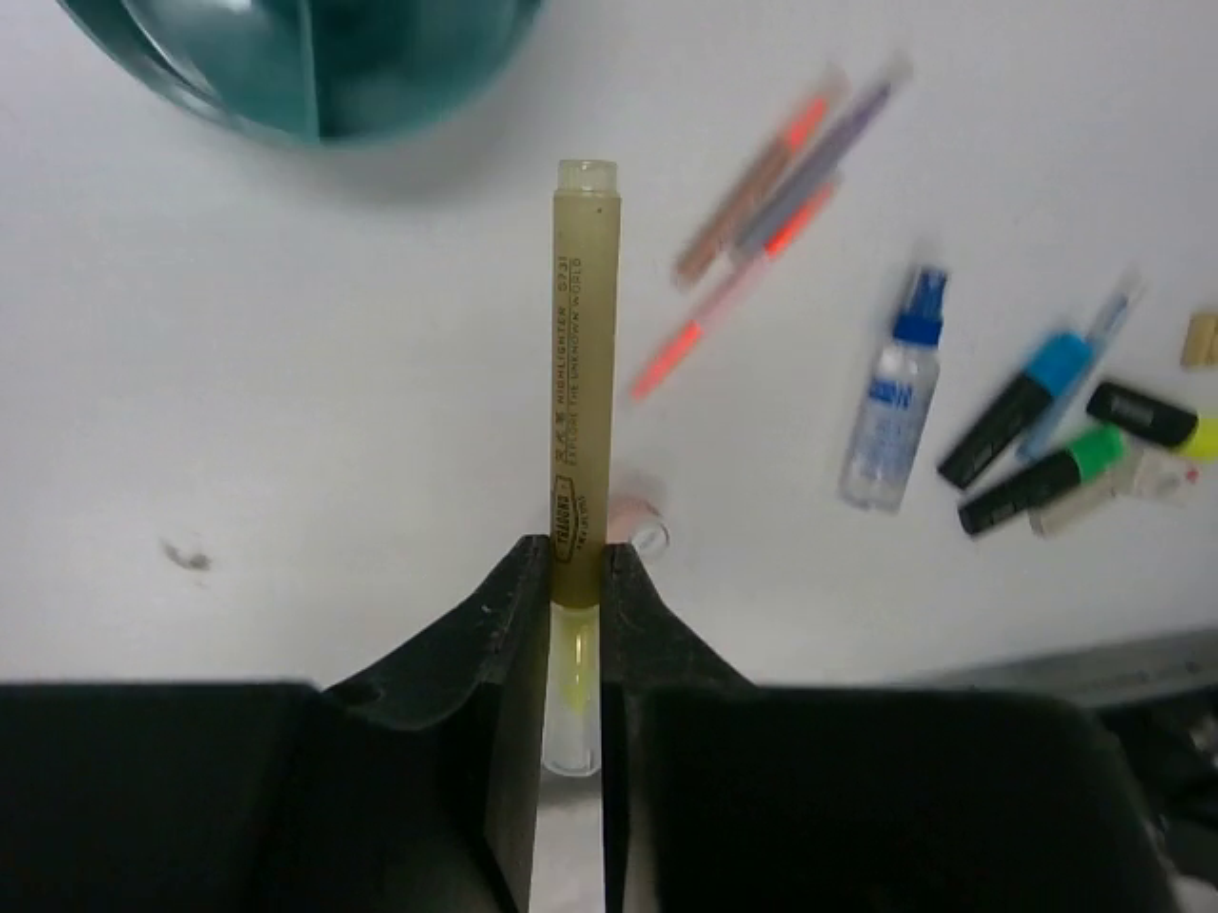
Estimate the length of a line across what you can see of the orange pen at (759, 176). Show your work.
Physical size ≈ 12.2 cm
Edges: (675, 282), (842, 74)
Size in the image = √((842 − 675)² + (282 − 74)²) = 267 px
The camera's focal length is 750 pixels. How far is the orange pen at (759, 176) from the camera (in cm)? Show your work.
Depth = focal length × physical size / size in the image = 750 × 12.2 / 267 = 34.3 cm
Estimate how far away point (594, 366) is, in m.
0.13
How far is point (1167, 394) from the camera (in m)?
0.47
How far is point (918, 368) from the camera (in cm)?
38.0
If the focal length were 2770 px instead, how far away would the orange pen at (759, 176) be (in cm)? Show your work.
Depth = focal length × physical size / size in the image = 2770 × 12.2 / 267 = 126.6 cm
